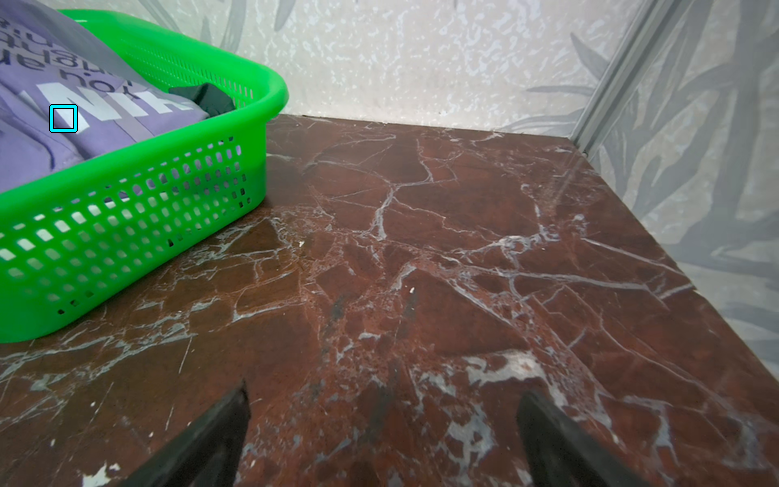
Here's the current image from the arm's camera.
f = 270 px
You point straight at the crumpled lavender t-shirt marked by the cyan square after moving 20.2 centimeters left and 7.6 centimeters up.
